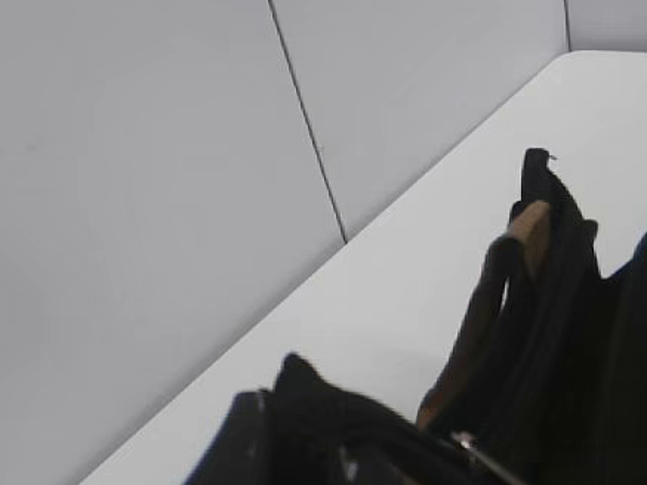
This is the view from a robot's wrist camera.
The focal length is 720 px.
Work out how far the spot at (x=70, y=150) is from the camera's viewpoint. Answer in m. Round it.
0.43 m
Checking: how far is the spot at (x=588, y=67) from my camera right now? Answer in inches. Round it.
28 in
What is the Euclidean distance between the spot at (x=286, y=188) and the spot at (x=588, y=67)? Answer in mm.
349 mm
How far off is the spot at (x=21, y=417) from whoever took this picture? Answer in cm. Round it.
45 cm
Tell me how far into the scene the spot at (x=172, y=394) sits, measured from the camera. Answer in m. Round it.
0.53 m
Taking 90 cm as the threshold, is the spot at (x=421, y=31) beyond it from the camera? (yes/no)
no
